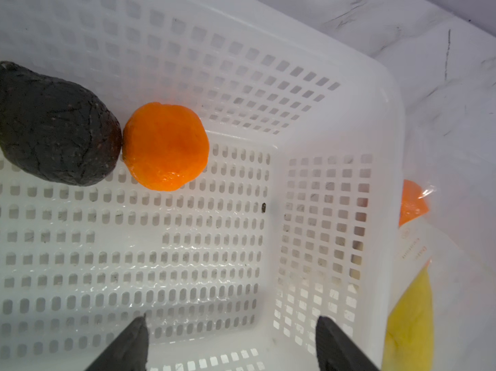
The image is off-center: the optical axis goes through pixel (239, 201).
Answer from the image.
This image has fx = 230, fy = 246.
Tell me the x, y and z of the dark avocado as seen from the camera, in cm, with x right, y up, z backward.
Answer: (-9.7, 3.8, -12.0)
